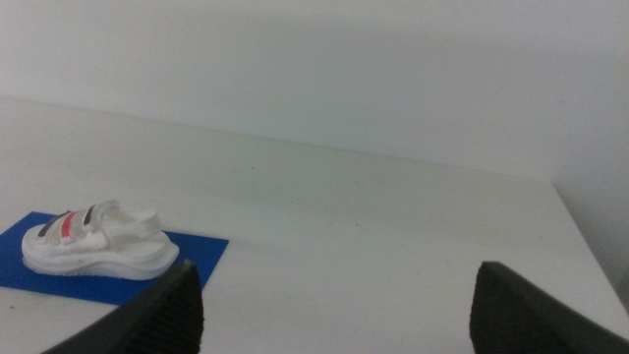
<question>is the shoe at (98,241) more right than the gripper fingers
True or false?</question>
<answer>False.</answer>
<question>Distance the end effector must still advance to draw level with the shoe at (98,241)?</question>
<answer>Something like 207 mm.</answer>
